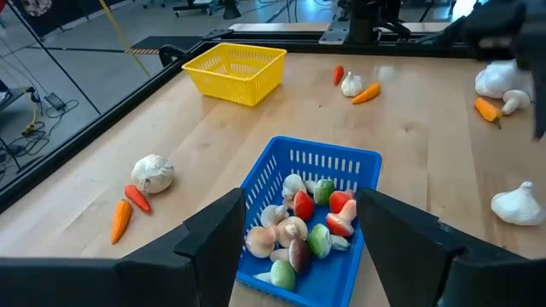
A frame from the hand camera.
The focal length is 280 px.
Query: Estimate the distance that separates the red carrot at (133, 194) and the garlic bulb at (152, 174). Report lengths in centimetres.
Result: 3.7 cm
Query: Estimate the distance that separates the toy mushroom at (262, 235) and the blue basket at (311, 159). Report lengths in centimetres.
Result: 9.5 cm
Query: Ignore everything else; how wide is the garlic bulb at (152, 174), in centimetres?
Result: 4.5 cm
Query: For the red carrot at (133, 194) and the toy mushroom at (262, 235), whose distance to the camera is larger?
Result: The red carrot
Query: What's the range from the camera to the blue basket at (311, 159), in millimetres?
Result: 291 mm
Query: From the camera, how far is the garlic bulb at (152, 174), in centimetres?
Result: 31.8 cm
